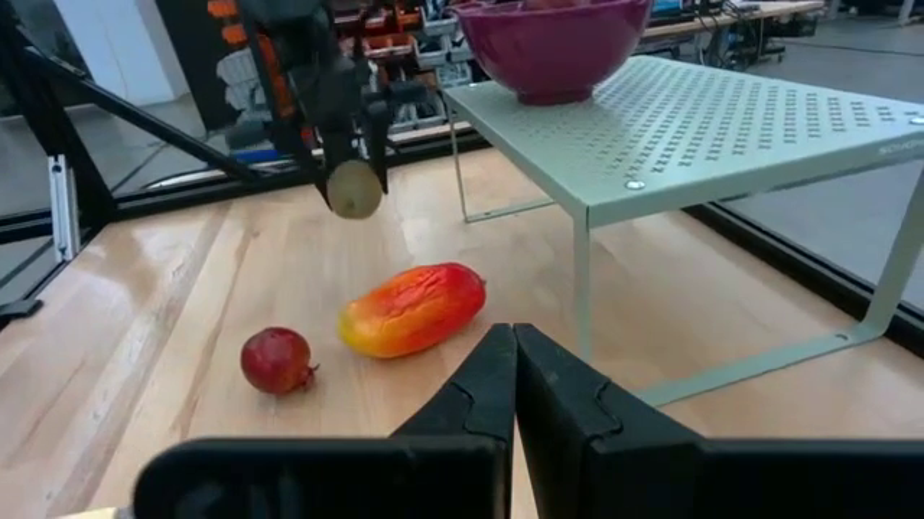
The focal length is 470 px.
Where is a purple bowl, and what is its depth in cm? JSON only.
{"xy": [550, 51], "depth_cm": 32.7}
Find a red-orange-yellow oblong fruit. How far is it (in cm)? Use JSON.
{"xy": [419, 309], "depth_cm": 35.4}
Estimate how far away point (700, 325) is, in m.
0.363
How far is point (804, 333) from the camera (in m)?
0.340
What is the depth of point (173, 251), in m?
0.594
